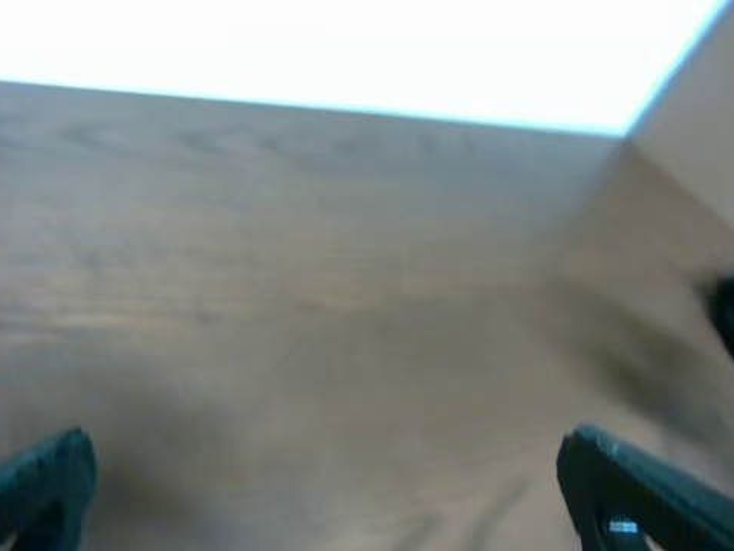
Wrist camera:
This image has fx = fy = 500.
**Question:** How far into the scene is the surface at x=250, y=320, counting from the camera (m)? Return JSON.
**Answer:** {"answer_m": 0.385}

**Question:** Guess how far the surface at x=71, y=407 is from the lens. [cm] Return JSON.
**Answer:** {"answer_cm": 28.9}

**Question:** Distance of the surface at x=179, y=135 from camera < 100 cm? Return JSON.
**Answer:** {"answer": true}

